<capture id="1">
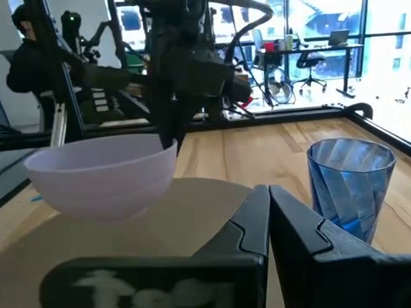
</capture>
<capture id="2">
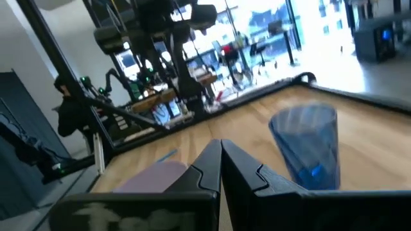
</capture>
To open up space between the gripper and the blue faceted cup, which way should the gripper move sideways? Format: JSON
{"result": "left"}
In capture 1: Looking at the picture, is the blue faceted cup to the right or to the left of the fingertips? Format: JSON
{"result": "right"}
